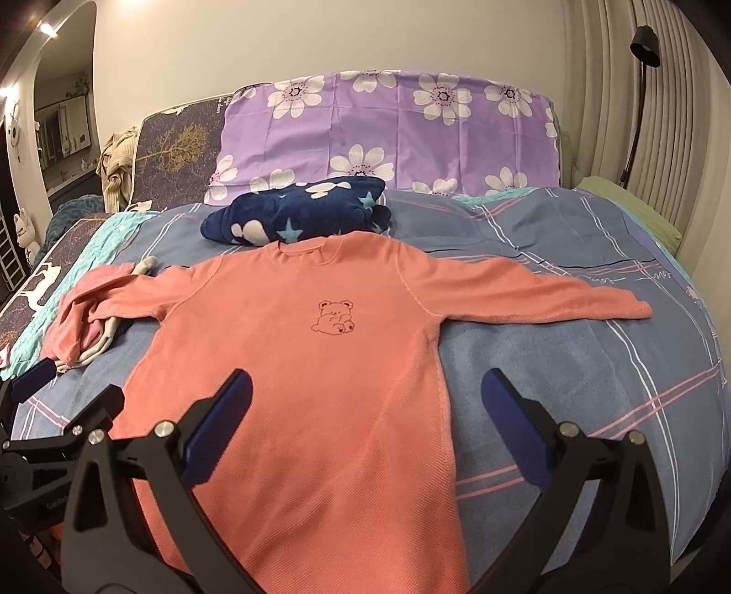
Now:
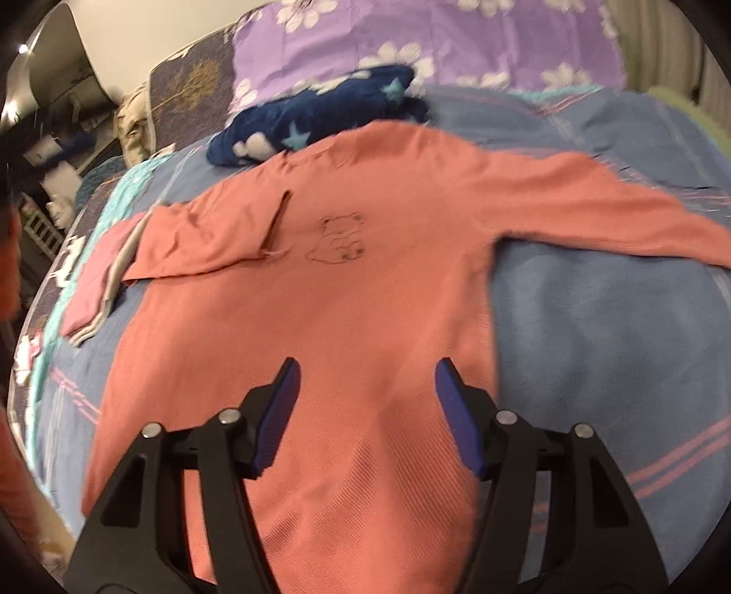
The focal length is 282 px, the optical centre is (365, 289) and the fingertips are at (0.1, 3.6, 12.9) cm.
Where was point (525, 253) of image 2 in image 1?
[461, 328]
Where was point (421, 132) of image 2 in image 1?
[389, 242]
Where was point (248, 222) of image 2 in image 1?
[253, 296]
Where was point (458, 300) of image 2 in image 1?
[420, 356]
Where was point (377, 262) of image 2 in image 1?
[364, 335]
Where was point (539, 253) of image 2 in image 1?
[470, 328]
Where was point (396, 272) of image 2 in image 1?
[378, 341]
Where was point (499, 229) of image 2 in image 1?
[443, 314]
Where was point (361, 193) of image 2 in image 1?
[347, 285]
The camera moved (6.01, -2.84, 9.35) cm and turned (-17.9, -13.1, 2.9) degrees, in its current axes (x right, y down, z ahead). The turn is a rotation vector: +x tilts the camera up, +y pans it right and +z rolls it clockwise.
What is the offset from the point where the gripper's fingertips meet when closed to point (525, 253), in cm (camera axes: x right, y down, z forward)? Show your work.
In image 1: (461, 328)
Lens distortion: too large to triangulate
Estimated depth ≈ 17.7 cm
Right of the camera ≈ 11.4 cm
Down from the camera ≈ -2.6 cm
Offset = (right, down, depth) − fingertips = (11.4, -2.6, 17.7) − (0.1, 3.6, 12.9) = (11.3, -6.2, 4.8) cm
Between the fingers? no
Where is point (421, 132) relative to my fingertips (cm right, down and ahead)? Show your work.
In image 1: (389, 242)
Lens distortion: too large to triangulate
Estimated depth ≈ 27.4 cm
Right of the camera ≈ 6.2 cm
Down from the camera ≈ -17.6 cm
Offset = (right, down, depth) − fingertips = (6.2, -17.6, 27.4) − (0.1, 3.6, 12.9) = (6.1, -21.2, 14.5) cm
Between the fingers? no
